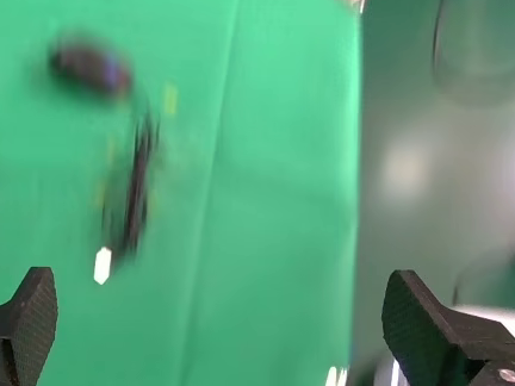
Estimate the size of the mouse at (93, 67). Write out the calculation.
Real size ≈ 9.7 cm
Edges: (53, 52), (132, 82)
Size in the image = √((132 - 53)² + (82 - 52)²) = 85 px
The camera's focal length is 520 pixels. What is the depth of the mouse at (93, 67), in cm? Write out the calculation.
Depth = focal length · real size / size in the image = 520 · 9.7 / 85 = 59.3 cm
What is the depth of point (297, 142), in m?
0.592
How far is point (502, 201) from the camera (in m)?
0.868
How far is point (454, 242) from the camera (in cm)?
81.9
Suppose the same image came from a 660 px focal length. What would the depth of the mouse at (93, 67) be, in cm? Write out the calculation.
Depth = focal length · real size / size in the image = 660 · 9.7 / 85 = 75.3 cm
